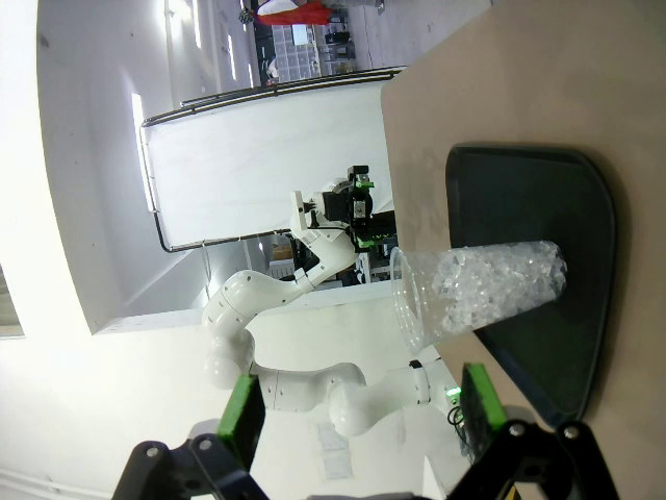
The iced cup at x=479, y=286 and the spot at x=177, y=53 differ in depth, and the closer of them is the iced cup at x=479, y=286.
distance from the spot at x=177, y=53 to the iced cup at x=479, y=286 is roughly 16.0 ft
The real-world distance between the spot at x=184, y=331 and the spot at x=173, y=134 is approximately 4.4 ft.
The spot at x=104, y=356 and the spot at x=159, y=54 are 10.9 ft apart.
In this image, the depth of the spot at x=606, y=68 is roughly 0.6 ft.
